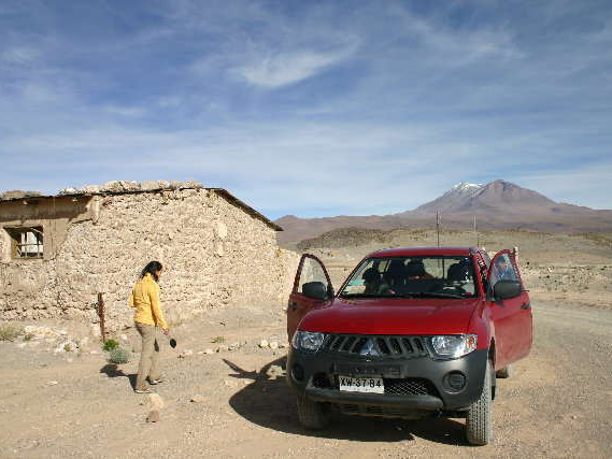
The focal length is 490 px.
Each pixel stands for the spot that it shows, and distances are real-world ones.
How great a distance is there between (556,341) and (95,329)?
363 inches

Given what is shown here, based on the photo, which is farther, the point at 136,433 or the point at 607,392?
the point at 607,392

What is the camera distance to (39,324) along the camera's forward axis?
10.5 metres

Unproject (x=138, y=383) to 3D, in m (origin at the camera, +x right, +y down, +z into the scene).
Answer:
(-2.17, 1.99, 6.41)

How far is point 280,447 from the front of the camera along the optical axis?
14.1 ft

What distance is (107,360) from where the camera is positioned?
8.93 metres

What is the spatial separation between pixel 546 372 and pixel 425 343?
3871 mm

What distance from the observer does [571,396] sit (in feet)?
18.4

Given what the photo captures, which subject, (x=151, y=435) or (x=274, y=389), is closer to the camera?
(x=151, y=435)

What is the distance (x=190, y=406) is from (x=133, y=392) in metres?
1.23

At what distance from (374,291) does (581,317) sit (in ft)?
34.9

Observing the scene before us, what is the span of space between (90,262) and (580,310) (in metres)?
14.3

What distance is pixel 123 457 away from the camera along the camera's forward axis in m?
4.23

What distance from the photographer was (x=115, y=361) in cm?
835

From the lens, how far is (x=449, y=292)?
16.5 feet

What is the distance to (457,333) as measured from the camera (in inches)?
156

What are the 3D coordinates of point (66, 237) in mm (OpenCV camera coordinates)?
(-5016, 159, 10381)

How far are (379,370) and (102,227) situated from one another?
7991mm

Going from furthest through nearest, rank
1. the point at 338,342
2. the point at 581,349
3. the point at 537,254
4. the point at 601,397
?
the point at 537,254 > the point at 581,349 > the point at 601,397 > the point at 338,342

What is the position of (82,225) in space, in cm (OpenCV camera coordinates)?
(-463, -9, 1027)

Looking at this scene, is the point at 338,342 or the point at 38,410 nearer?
the point at 338,342

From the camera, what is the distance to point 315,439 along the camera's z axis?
4.49m

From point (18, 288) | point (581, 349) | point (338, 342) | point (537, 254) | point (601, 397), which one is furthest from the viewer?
point (537, 254)
